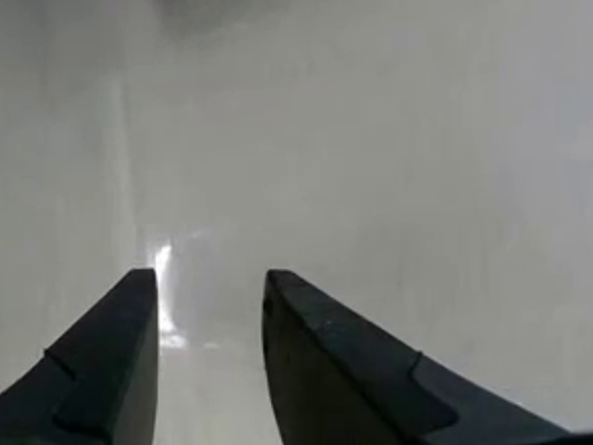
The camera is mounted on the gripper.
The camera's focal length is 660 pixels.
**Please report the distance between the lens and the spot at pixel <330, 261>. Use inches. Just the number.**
14.6

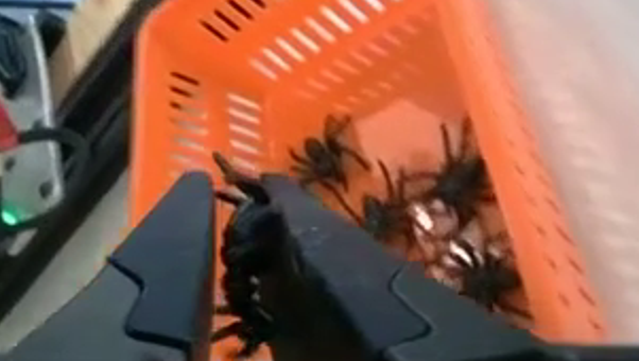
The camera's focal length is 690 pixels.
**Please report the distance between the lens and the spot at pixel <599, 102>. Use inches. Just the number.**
7.6

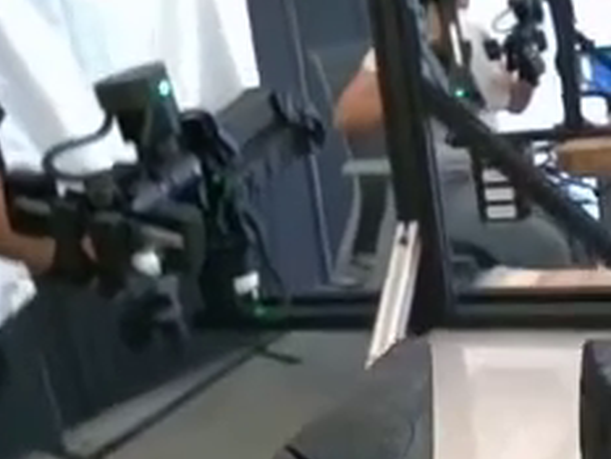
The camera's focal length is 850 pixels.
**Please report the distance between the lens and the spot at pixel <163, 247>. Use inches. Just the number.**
31.6

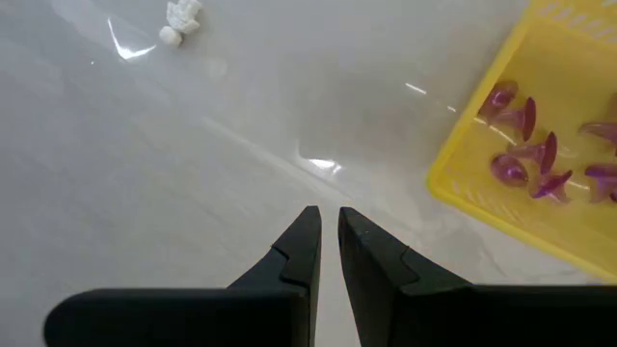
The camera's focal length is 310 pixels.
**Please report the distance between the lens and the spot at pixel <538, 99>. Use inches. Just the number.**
6.9

